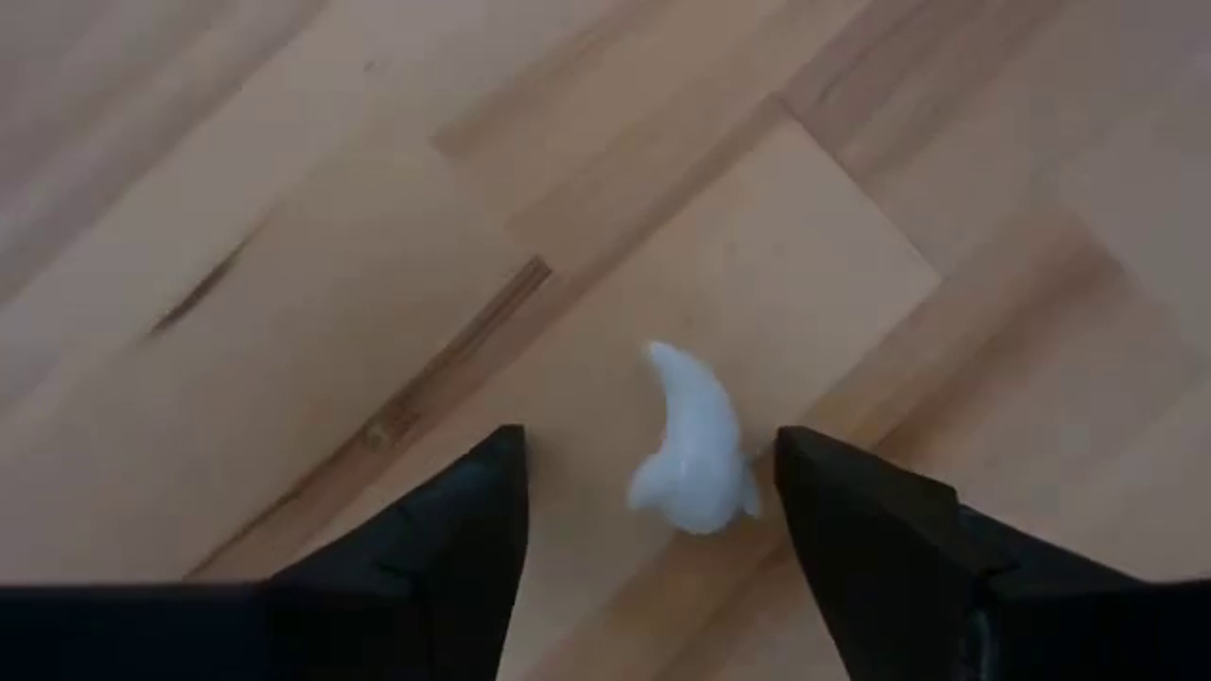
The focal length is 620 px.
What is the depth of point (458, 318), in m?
0.110
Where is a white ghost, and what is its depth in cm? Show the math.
Position in the image: (691, 481)
Endpoints: (690, 533), (711, 371)
Size in pixels = sqrt((711 - 690)^2 + (533 - 371)^2) = 163 px
Physical size: about 2.9 cm
Depth = focal length * physical size / size in pixels = 620 * 2.9 / 163 = 11.0 cm
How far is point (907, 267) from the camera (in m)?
0.111
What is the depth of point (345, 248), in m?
0.110
